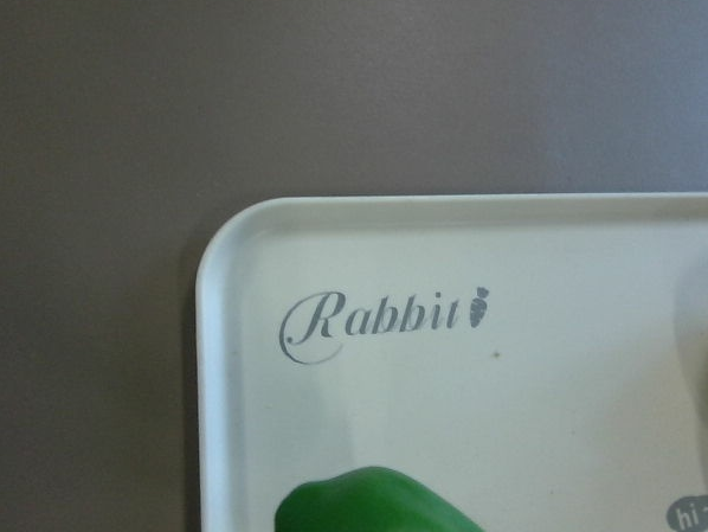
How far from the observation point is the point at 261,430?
19.9cm

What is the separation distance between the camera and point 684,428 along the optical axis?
9.34 inches

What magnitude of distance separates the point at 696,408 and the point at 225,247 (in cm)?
21.4

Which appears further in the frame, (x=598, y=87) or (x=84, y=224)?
(x=598, y=87)

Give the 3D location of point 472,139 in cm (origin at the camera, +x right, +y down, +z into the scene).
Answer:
(5.2, -5.5, 24.1)

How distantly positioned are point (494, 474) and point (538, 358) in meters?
0.050

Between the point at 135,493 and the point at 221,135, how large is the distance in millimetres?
134

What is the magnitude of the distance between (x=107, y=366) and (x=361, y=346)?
3.60 inches

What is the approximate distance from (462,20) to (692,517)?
23.8 centimetres

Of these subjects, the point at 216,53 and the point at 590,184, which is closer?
the point at 216,53

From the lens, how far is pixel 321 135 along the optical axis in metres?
0.225

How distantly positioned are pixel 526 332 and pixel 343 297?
0.258 feet

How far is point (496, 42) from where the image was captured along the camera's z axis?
252 millimetres

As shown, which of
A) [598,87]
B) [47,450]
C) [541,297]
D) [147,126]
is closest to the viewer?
[47,450]

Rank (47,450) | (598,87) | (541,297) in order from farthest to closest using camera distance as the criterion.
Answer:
(598,87), (541,297), (47,450)

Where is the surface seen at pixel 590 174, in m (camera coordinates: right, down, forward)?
(0.108, -0.042, 0.251)

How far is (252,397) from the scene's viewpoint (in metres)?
0.201

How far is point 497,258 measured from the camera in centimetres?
23.2

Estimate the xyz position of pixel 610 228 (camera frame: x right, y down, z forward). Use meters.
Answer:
(0.115, -0.017, 0.247)

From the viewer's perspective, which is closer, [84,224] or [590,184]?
[84,224]

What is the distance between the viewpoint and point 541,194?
0.236 metres

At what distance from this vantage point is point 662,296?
247mm

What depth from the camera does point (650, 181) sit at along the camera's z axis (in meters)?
0.258
